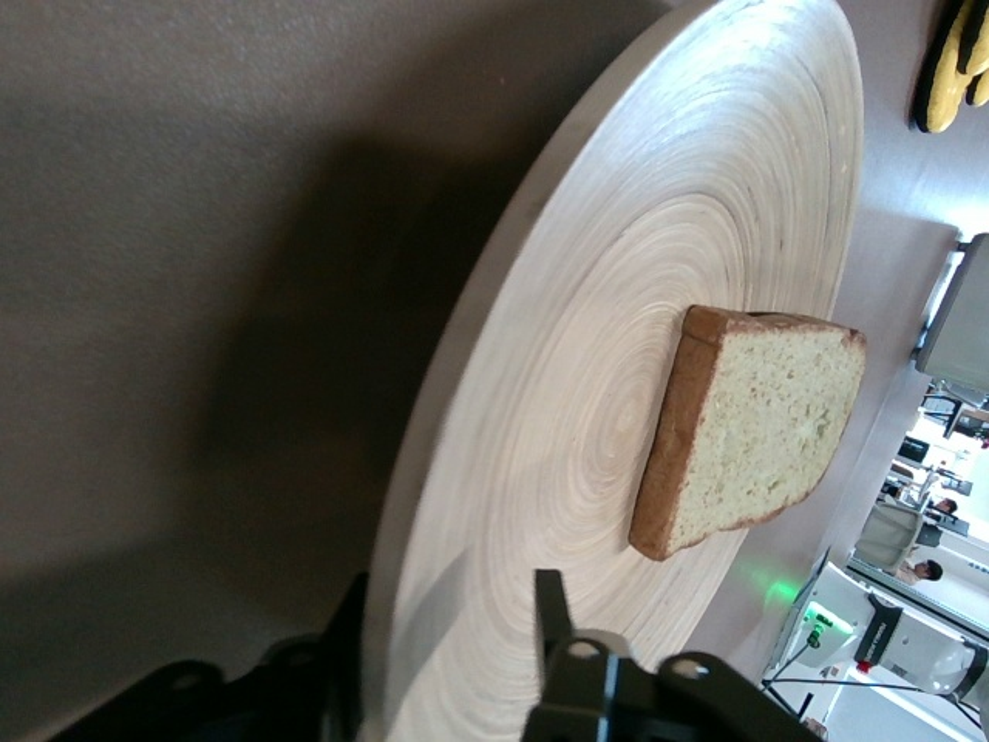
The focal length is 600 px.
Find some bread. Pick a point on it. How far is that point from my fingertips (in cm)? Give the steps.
Where the fingertips would meet: at (461, 604), depth ≈ 16.4 cm
Bread: at (764, 385), depth ≈ 25.2 cm
Ahead = object depth - fingertip depth = 25.2 - 16.4 = 8.8 cm
Right of the fingertips ≈ 12.2 cm
Down from the fingertips ≈ -5.9 cm
Straight-line distance = √(ahead² + right² + down²) = √(8.8² + 12.2² + (-5.9)²) = 16.2 cm
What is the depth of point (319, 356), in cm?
14.0
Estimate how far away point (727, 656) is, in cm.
74.5
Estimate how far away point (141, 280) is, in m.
0.105
